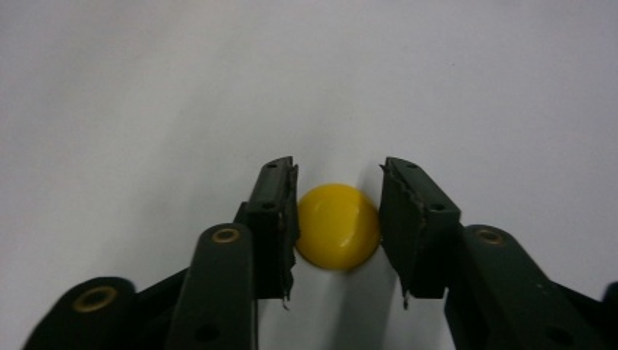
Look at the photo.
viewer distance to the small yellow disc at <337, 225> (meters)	0.09
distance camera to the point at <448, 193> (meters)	0.11
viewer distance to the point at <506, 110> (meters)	0.13
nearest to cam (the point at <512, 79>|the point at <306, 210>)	point at <306, 210>
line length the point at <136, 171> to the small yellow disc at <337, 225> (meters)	0.08
